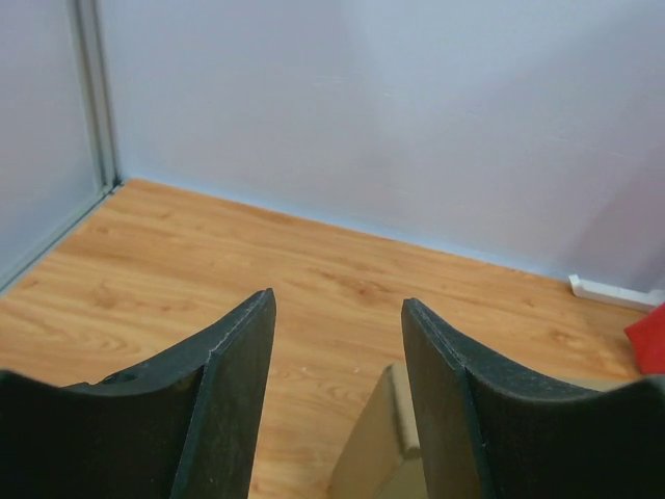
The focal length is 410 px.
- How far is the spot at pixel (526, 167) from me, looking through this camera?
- 0.644 m.
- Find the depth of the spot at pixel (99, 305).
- 0.485 m.
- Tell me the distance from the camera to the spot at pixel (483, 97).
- 0.587 m.
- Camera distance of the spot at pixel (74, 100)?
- 0.590 m.
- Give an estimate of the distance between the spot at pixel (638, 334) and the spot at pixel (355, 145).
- 0.506 m.
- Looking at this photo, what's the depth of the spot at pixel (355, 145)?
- 0.650 m.
